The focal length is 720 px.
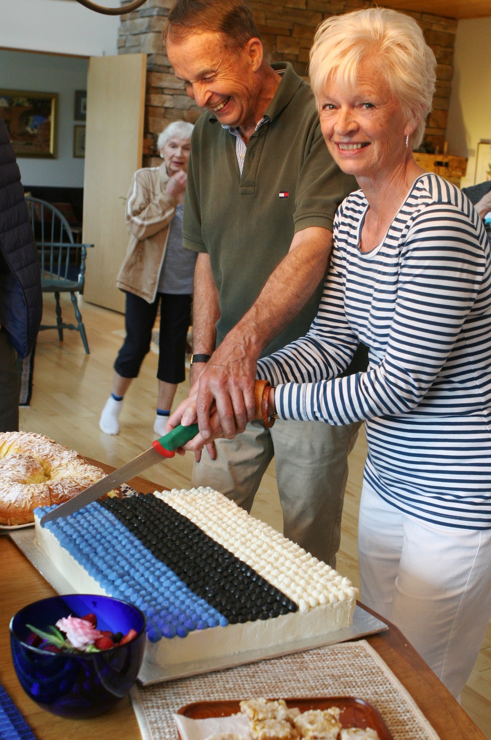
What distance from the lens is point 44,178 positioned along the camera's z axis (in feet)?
32.4

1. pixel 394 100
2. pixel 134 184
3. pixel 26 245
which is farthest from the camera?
pixel 134 184

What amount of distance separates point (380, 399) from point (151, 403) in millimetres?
3407

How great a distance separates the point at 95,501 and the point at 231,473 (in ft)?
1.90

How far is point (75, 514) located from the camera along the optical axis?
106cm

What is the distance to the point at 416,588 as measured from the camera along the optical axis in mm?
1180

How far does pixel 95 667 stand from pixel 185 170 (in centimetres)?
352

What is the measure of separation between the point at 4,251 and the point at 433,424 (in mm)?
1160

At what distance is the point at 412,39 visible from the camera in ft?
3.52

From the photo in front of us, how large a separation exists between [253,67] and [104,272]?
18.5ft

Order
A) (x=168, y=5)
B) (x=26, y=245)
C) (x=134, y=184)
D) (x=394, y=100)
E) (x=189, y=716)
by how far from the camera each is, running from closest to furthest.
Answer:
(x=189, y=716), (x=394, y=100), (x=26, y=245), (x=134, y=184), (x=168, y=5)

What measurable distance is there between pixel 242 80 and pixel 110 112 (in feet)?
18.4

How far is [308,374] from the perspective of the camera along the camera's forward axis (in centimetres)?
130

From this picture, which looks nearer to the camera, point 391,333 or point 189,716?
point 189,716

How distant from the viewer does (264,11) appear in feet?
20.6

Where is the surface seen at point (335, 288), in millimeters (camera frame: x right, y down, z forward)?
(170, -154, 1345)

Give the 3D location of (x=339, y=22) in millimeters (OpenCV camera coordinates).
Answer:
(149, -551, 1135)

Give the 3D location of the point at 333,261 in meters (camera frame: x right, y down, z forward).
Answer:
(0.17, -0.21, 1.37)

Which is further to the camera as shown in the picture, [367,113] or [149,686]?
[367,113]

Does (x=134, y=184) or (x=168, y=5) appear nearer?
(x=134, y=184)

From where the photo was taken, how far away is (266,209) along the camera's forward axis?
1565 millimetres

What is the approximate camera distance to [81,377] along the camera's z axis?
484 cm

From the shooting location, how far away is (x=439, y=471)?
1.17 metres
